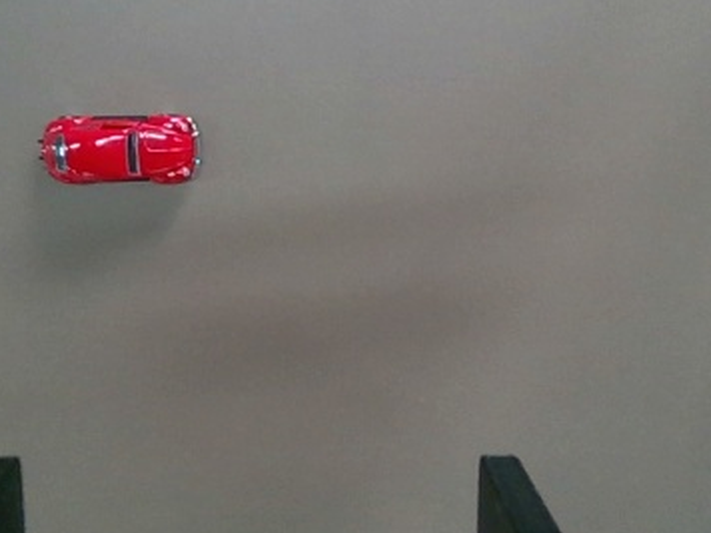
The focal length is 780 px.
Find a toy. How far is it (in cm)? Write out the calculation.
Pixel: (84, 150)
Edges: (40, 148), (198, 148)
Size in pixels = 198 - 40 = 158 px
Real size ~ 10.3 cm
Distance = focal length * real size / size in pixels = 780 * 10.3 / 158 = 50.8 cm
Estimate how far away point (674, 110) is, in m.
0.55
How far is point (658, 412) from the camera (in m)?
0.58
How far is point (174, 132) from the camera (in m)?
0.52
